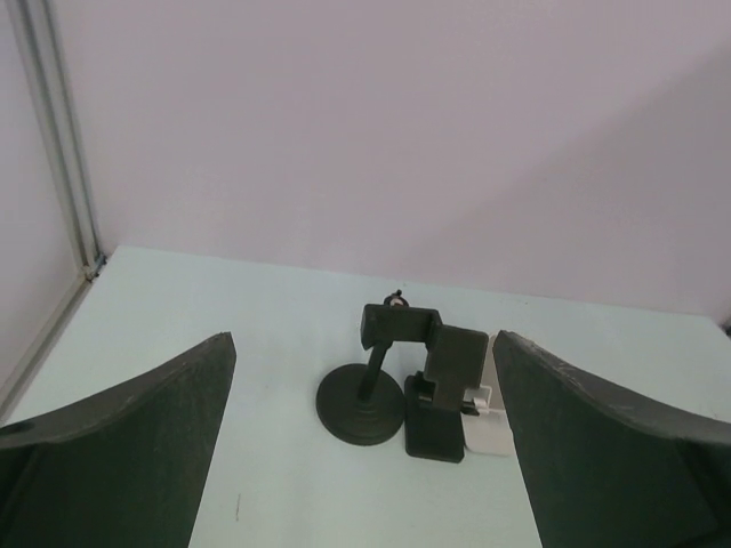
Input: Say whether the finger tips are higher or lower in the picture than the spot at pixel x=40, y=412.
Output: higher
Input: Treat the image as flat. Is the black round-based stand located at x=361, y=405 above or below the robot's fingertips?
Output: below
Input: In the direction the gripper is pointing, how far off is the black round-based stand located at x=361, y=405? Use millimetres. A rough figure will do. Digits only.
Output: 141
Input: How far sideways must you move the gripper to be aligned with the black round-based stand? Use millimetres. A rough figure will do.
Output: left: 7
